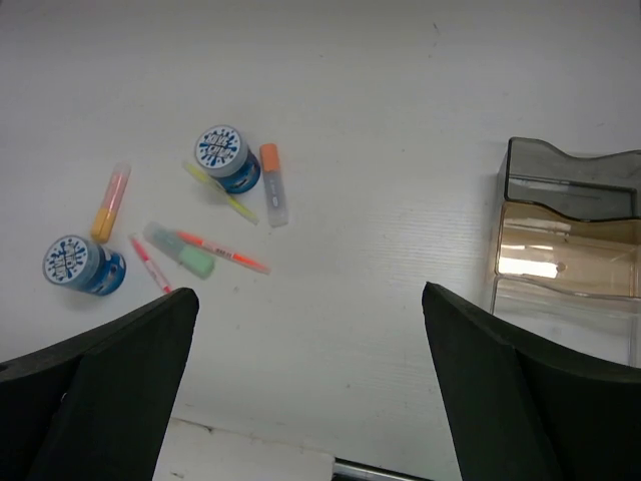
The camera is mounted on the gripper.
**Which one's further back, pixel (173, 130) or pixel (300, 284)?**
pixel (173, 130)

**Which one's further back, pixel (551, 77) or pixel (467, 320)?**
pixel (551, 77)

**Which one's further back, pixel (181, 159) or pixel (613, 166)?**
pixel (181, 159)

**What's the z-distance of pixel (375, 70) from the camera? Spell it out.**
fifty-six centimetres

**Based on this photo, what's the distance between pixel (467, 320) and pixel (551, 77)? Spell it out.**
fifty-four centimetres

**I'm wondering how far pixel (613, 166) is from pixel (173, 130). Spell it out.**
fifty-six centimetres

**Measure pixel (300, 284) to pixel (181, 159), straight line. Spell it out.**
twenty-six centimetres

